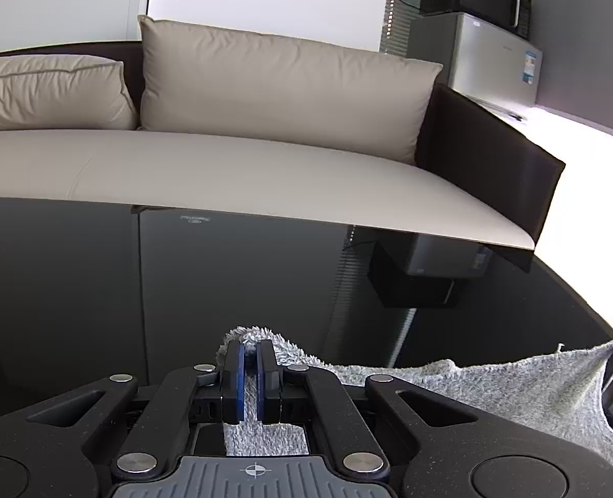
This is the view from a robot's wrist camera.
Is the spot at pixel (361, 108) or the spot at pixel (129, 351) the nearer one?
spot at pixel (129, 351)

Depth of the spot at pixel (38, 302) from the viewer, in cm?
27.0

The spot at pixel (129, 351) from the spot at pixel (38, 302), distance, in cm?
10.8

The spot at pixel (299, 292) — depth, in cm?
36.0

